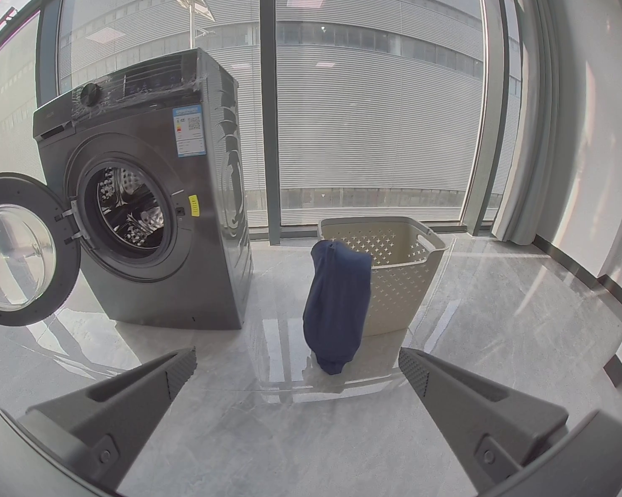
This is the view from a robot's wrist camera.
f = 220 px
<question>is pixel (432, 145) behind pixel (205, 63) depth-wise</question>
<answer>yes</answer>
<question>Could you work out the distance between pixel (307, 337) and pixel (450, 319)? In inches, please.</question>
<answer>24.4</answer>
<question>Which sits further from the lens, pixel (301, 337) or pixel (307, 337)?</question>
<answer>pixel (301, 337)</answer>
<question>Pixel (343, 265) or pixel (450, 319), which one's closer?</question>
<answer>pixel (343, 265)</answer>
